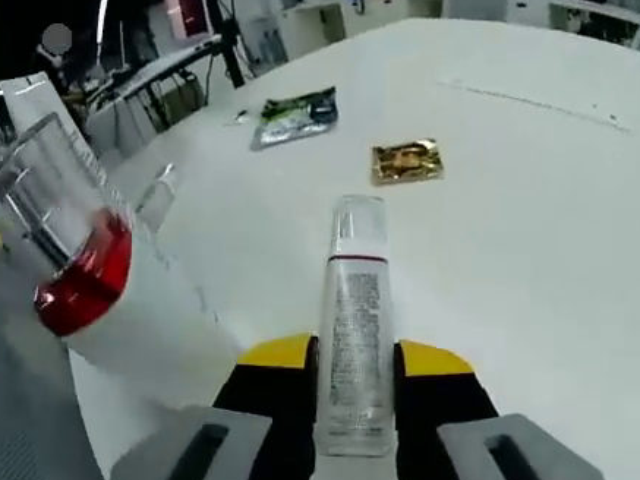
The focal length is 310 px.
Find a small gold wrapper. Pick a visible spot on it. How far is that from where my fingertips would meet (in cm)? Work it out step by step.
Where the fingertips would meet: pixel (387, 323), depth: about 12.8 cm
Small gold wrapper: pixel (412, 161), depth: about 28.5 cm
Forward = object depth - fingertip depth = 28.5 - 12.8 = 15.7 cm
Right of the fingertips: about 3.6 cm
Down from the fingertips: about -8.9 cm
Distance = sqrt(forward^2 + right^2 + down^2) = sqrt(15.7^2 + 3.6^2 + (-8.9)^2) = 18.4 cm
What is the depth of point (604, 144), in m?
0.256
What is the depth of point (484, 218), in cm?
21.7
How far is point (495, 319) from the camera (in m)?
0.156
